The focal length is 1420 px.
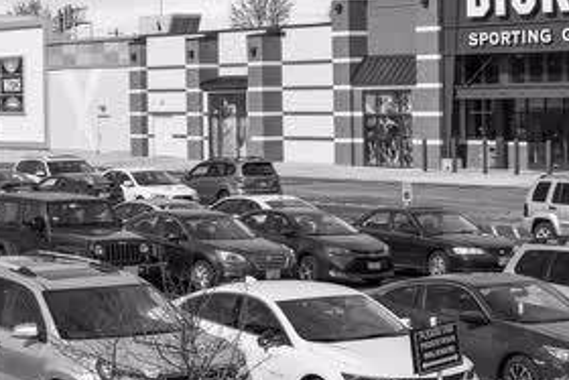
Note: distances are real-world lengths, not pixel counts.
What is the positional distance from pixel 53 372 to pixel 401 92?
4941 centimetres

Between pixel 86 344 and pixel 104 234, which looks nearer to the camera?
pixel 86 344

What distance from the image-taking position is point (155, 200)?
124ft

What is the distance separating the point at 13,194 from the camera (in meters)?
27.7

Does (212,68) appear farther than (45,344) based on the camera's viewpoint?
Yes

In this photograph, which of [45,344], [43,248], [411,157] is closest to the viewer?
[45,344]

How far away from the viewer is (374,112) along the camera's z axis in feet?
208

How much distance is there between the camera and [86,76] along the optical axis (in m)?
76.2

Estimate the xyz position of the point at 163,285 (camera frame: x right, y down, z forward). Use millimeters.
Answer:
(-2187, 1723, 25780)

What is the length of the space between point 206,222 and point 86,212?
2.29m

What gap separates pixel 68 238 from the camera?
25.9 metres

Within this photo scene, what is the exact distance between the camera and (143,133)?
7385cm

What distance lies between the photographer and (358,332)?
50.9ft

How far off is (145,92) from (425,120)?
18581 millimetres

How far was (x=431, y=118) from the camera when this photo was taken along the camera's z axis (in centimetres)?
6073

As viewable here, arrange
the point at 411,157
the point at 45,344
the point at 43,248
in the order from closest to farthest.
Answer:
the point at 45,344, the point at 43,248, the point at 411,157

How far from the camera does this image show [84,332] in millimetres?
14360

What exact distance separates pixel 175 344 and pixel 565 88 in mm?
43816

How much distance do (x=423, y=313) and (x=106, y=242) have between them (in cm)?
901

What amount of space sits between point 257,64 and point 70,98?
47.9ft

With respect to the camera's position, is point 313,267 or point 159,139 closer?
point 313,267

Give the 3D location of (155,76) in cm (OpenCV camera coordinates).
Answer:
(-664, -585, 7290)

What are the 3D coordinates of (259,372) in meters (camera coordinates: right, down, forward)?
(-0.28, 1.96, 15.46)
